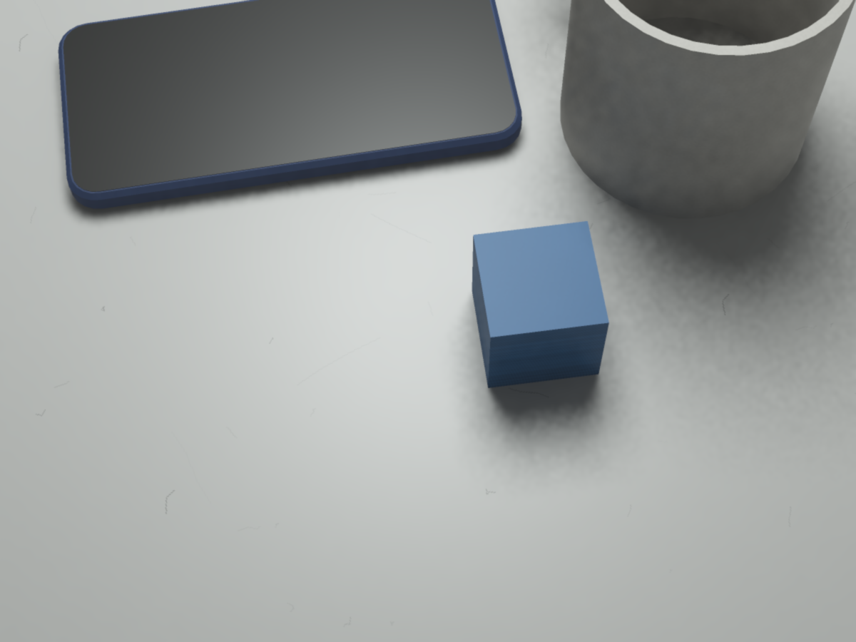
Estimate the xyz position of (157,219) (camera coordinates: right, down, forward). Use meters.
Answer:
(-0.083, -0.031, 0.460)

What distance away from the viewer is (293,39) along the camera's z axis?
1.578ft

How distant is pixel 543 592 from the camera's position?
404mm

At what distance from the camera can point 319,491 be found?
41.8 cm

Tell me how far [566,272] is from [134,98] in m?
0.15

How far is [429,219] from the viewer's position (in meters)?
0.46

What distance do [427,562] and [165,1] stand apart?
0.701ft

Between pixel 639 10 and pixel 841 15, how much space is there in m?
0.10

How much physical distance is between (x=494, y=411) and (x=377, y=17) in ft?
0.46

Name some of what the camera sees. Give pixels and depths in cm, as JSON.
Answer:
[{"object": "block", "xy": [538, 304], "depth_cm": 40.8}]

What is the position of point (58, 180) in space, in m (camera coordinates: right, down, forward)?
(-0.115, -0.044, 0.467)

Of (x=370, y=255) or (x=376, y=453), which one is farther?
(x=370, y=255)

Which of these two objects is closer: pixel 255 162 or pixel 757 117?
pixel 757 117

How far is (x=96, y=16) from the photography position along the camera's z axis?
49.7 centimetres

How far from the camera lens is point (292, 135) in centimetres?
46.4

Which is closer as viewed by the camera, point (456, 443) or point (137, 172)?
point (456, 443)

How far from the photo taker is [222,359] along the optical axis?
43.8 cm

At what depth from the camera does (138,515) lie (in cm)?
41.6
